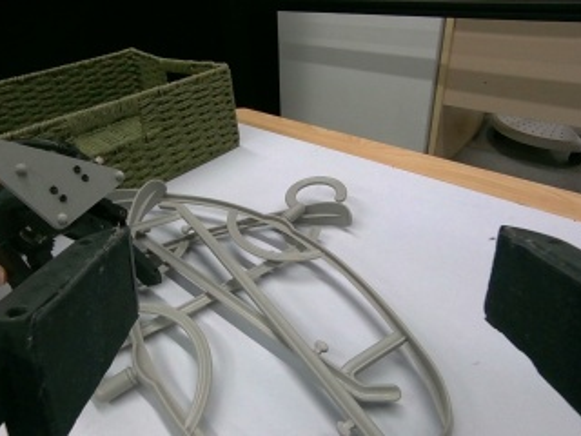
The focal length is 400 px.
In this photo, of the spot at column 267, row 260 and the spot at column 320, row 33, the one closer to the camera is the spot at column 267, row 260.
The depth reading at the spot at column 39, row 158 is 25 centimetres.
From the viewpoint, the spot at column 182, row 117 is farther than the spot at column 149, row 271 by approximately 17 centimetres.
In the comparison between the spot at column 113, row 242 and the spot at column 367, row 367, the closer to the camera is the spot at column 113, row 242.
